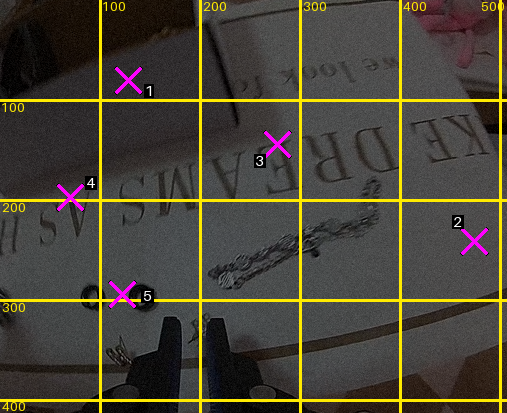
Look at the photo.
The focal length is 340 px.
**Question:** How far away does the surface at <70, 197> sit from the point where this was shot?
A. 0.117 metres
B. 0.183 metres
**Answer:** B

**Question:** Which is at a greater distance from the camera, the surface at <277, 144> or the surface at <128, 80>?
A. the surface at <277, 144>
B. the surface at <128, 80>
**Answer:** A

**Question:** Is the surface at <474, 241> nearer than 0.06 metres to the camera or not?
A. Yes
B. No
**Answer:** B

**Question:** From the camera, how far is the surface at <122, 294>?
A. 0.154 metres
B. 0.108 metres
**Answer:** A

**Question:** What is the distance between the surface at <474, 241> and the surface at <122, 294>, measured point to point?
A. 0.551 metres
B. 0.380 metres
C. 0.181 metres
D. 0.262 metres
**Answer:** C

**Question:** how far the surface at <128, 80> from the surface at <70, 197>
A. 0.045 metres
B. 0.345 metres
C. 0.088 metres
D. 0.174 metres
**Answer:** C

